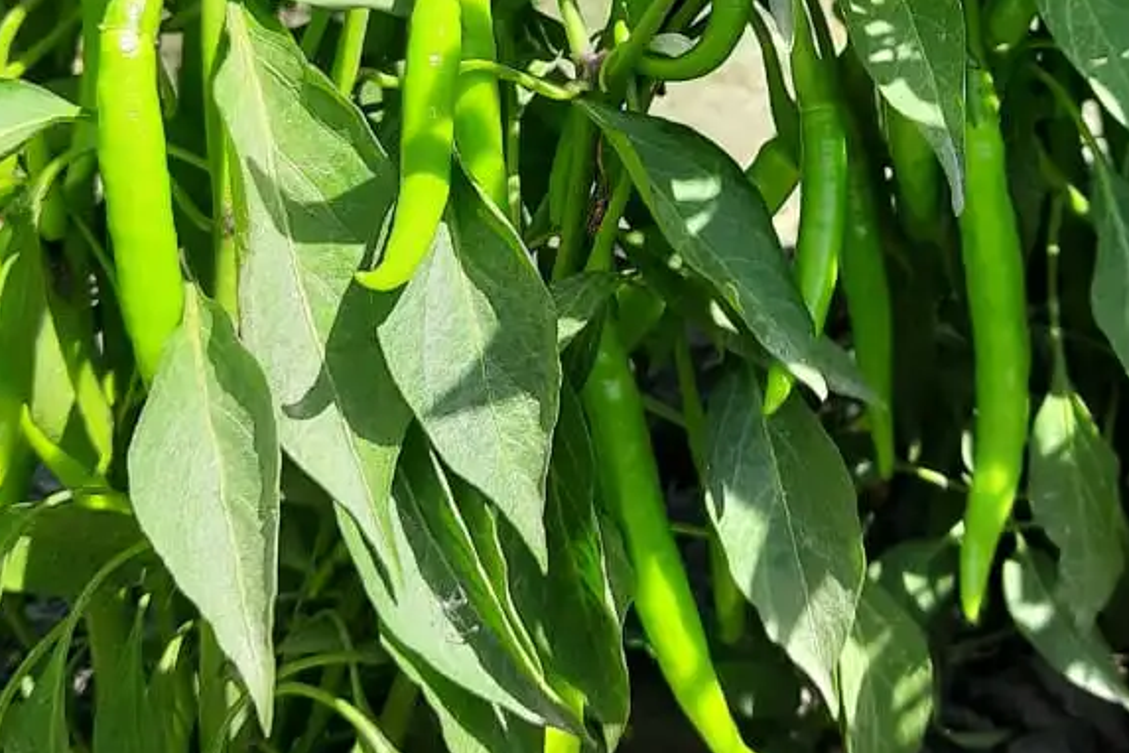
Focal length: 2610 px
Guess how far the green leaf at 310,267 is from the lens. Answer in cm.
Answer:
44.2
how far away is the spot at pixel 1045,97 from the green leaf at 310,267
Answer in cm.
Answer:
16.9
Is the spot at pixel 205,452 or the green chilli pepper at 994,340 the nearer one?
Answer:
spot at pixel 205,452
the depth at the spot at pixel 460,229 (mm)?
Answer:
445
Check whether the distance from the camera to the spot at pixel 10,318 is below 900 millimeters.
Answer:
yes
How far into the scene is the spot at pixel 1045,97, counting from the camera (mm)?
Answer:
535
